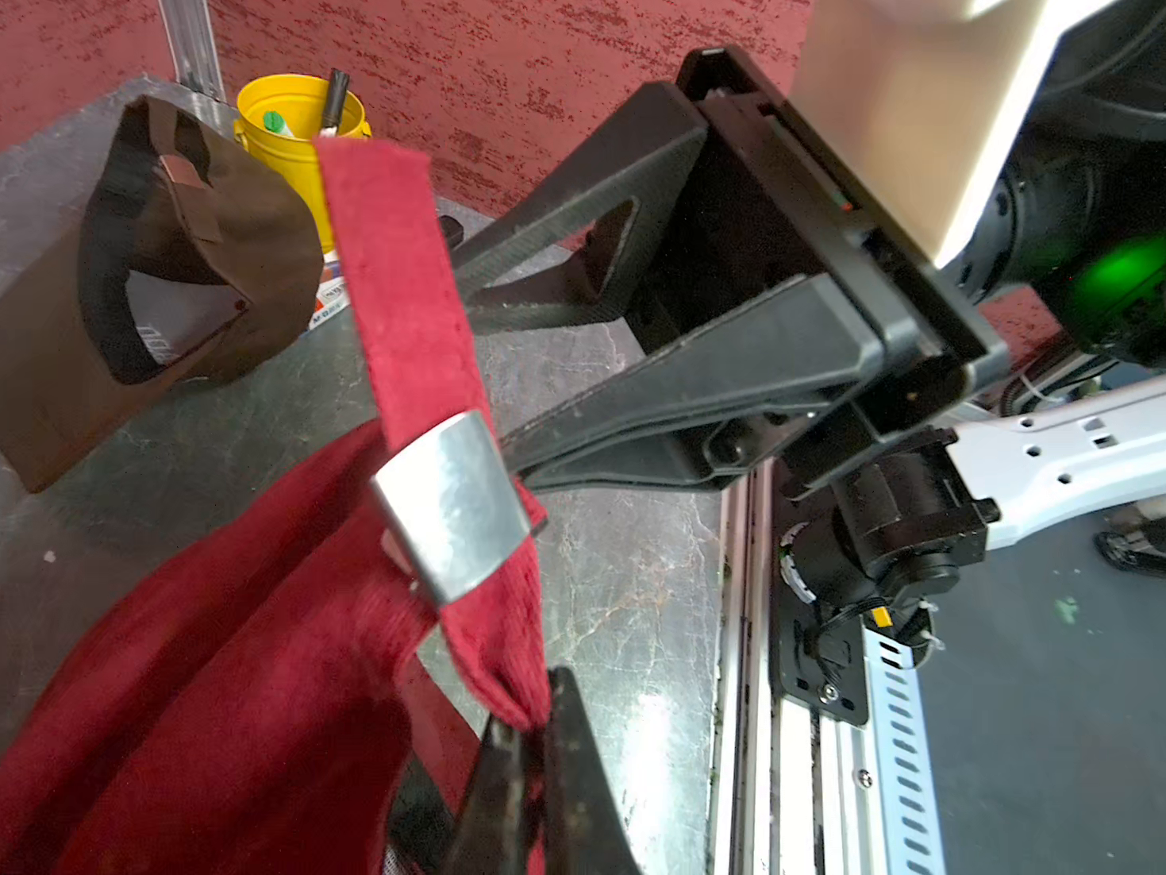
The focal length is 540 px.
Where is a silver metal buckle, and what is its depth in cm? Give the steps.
Location: (458, 519)
Edges: (418, 438), (492, 573)
Span in the image = √((492 − 418)² + (573 − 438)²) = 154 px
Real span ≈ 2.2 cm
Distance = focal length × real span ÷ span in the image = 540 × 2.2 ÷ 154 = 7.7 cm
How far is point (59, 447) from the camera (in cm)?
34.2
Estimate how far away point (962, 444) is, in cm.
32.4
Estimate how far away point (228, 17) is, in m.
0.60
